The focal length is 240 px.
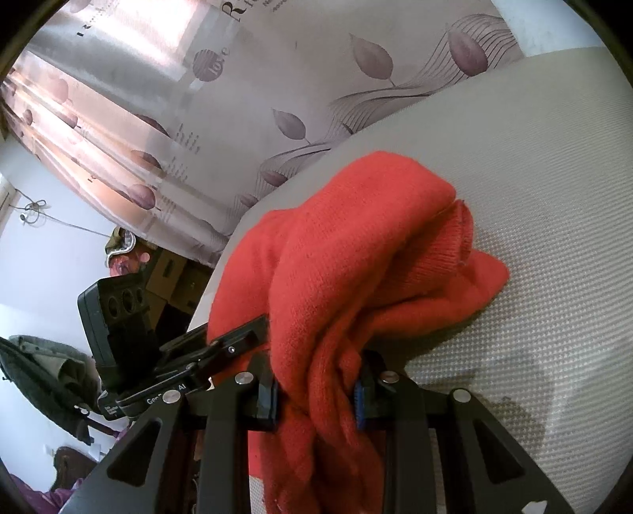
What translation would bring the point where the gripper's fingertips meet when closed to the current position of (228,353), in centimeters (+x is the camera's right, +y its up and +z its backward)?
(-6.2, -2.4, -2.6)

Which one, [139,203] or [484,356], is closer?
[484,356]

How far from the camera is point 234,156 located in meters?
0.543

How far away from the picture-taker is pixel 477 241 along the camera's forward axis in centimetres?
14.5

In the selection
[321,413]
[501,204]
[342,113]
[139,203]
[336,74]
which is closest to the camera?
[321,413]

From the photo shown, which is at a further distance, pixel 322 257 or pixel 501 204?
pixel 501 204

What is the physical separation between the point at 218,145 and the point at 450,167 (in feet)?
1.724

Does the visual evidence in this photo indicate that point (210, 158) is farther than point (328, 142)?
Yes

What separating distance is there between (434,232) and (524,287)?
7.7cm

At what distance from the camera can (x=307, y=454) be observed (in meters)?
0.071

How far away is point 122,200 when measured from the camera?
797mm

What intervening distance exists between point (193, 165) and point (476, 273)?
2.287 feet

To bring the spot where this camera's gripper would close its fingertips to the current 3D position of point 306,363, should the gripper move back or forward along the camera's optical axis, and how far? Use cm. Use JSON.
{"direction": "back", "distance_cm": 4.9}

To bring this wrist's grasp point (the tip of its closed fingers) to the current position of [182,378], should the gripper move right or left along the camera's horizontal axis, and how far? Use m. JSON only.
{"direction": "left", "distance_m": 0.082}

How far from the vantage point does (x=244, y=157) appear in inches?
21.35

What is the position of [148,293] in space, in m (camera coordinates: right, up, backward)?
(-0.833, -0.132, -1.012)

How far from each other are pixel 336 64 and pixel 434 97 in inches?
6.27

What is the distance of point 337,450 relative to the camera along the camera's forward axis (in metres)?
0.074

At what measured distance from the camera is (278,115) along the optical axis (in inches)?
16.89

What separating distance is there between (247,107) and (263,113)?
3.8cm

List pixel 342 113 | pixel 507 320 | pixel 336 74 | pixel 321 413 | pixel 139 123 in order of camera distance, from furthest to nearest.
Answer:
pixel 139 123
pixel 342 113
pixel 336 74
pixel 507 320
pixel 321 413

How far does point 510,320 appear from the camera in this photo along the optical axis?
101mm

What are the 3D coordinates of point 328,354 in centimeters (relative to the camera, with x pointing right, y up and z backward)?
(0.5, -3.0, -8.1)

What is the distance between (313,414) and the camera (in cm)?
7.6

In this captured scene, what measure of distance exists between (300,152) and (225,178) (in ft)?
0.809

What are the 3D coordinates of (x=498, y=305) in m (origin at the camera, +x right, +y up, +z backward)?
(0.106, -0.022, -0.110)

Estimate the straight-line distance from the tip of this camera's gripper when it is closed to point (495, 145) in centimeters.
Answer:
22.7
